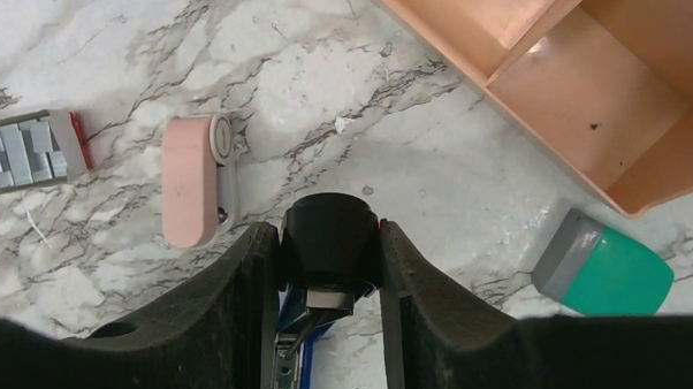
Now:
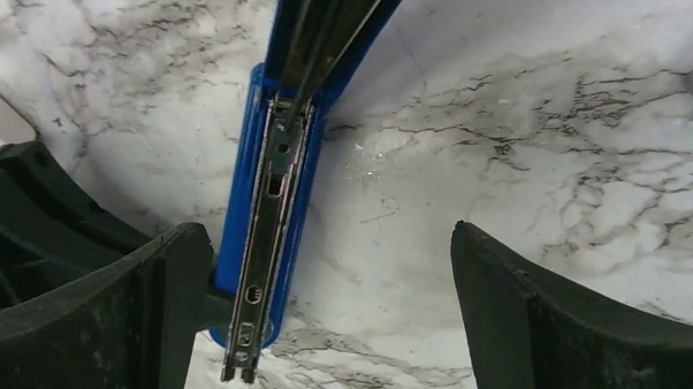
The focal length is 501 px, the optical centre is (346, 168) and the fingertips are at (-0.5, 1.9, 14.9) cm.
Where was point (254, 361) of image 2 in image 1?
out of view
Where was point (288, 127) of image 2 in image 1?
[289, 355]
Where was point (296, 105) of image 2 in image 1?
[300, 343]
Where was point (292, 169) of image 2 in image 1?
[293, 385]
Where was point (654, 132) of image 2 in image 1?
[524, 309]
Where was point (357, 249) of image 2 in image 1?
out of view
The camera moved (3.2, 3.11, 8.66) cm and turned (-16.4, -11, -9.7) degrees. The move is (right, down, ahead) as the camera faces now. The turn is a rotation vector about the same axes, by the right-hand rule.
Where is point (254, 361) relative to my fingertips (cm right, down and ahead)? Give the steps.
Same point in image 1: out of view, so can't triangulate
Estimated depth ≈ 22.2 cm
Right of the camera = (x − centre x) × depth ÷ focal length = (254 − 346) × 22.2 ÷ 501 = -4.1 cm
Down from the camera = (y − centre y) × depth ÷ focal length = (361 − 168) × 22.2 ÷ 501 = 8.6 cm
Offset = (right, down, depth) − fingertips = (-4.1, 8.6, 22.2) − (-0.5, 1.9, 14.9) = (-3.6, 6.7, 7.3) cm
Between the fingers? no
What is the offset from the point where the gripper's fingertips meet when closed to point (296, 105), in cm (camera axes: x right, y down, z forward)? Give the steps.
Same point in image 1: (300, 343)
Lens distortion: small
Corrected for the turn = (300, 343) rotated by (16.4, 11, 9.7) degrees = (381, 191)
Disparity in y = 191 − 105 = 86 px
Pixels from centre = 191 − 168 = 23 px
Depth = (focal length × move down − pixels from centre × move ahead) ÷ disparity = (501 × 3.11 − 23 × 8.66) ÷ 86 = (1558.11 − 199.18) ÷ 86 = 1358.93 ÷ 86 = 15.8 cm
Right of the camera = (x − centre x) × depth ÷ focal length = (296 − 346) × 15.8 ÷ 501 = -1.6 cm
Down from the camera = (y − centre y) × depth ÷ focal length = (105 − 168) × 15.8 ÷ 501 = -2.0 cm
Offset = (right, down, depth) − fingertips = (-1.6, -2.0, 15.8) − (-0.5, 1.9, 14.9) = (-1.1, -3.9, 0.9) cm
Between the fingers? no
